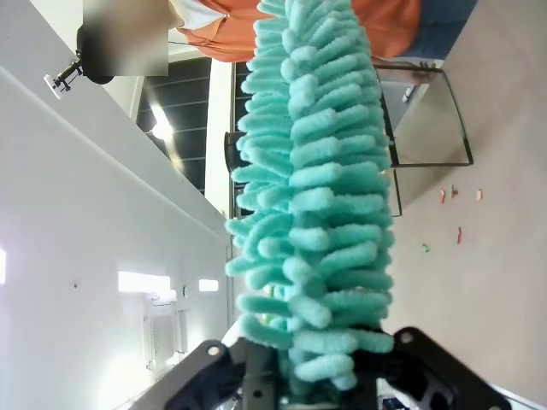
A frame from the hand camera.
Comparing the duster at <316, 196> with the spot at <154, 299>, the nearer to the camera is the duster at <316, 196>.
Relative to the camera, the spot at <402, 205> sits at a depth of 82 cm.
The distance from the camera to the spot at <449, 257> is 56 cm.
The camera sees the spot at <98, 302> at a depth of 194 cm.
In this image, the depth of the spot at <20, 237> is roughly 127 cm.
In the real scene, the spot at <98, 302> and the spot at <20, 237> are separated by 87 cm, point to point.
